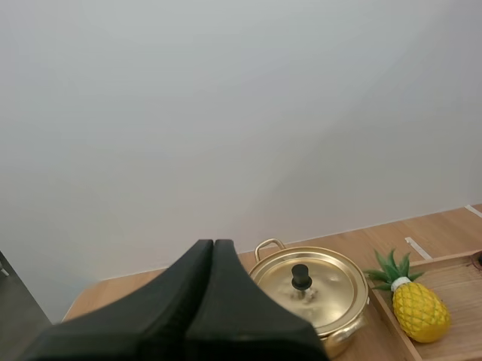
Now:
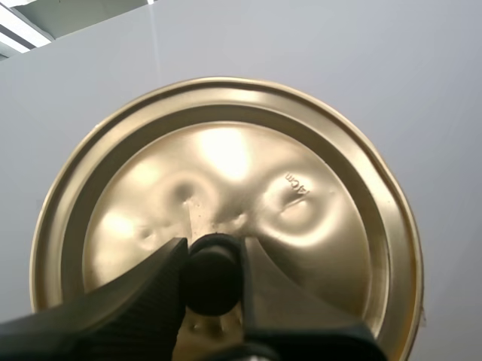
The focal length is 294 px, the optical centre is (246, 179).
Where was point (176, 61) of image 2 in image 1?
out of view
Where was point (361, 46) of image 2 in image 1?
out of view
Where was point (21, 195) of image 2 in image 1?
out of view
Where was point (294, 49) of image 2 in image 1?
out of view
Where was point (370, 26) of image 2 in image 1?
out of view
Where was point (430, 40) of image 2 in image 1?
out of view
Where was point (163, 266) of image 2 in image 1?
on the gripper
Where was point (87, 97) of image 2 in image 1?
out of view
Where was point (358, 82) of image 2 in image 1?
out of view
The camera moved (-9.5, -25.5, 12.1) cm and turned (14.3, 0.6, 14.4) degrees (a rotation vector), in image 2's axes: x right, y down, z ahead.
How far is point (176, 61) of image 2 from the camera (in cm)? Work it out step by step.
Match in image 1: out of view, so can't triangulate
Estimated depth: about 31.2 cm
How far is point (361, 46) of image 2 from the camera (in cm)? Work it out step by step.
Match in image 1: out of view, so can't triangulate
Estimated depth: about 29.2 cm
